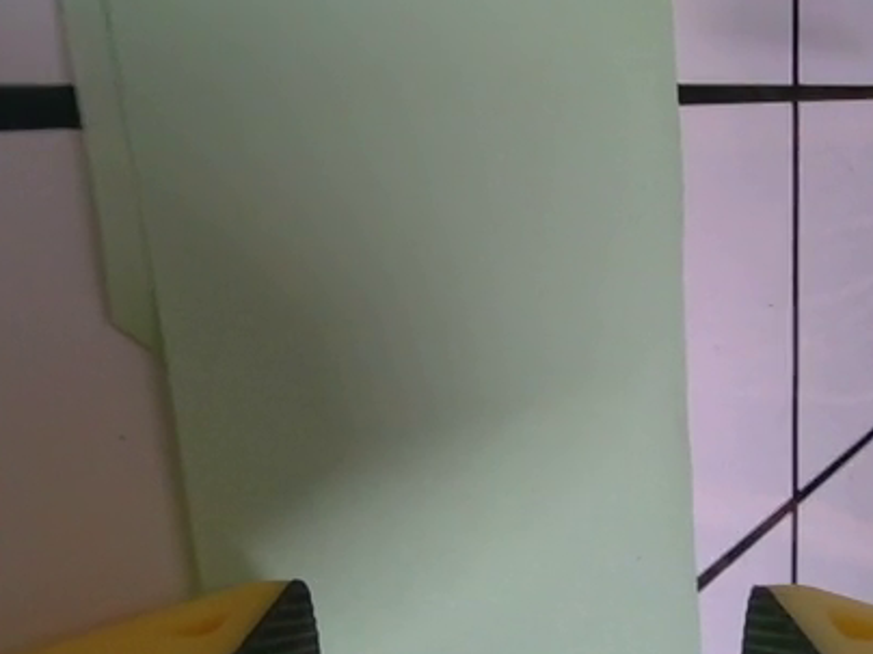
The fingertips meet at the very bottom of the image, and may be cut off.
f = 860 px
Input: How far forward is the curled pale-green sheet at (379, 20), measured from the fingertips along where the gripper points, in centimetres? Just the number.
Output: 4.0
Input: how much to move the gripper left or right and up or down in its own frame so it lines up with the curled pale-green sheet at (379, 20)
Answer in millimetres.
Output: left by 18; up by 58
